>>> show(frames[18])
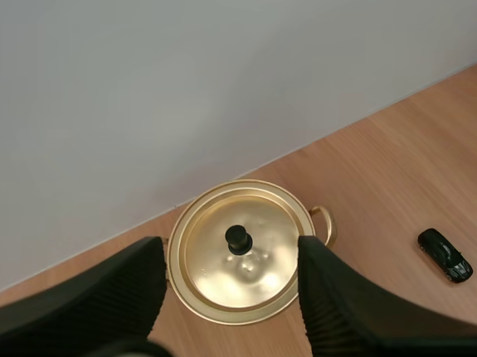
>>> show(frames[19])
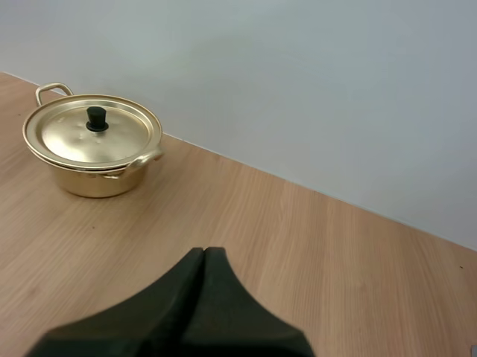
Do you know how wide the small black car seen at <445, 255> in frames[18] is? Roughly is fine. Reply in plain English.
Best guess: 3 cm.
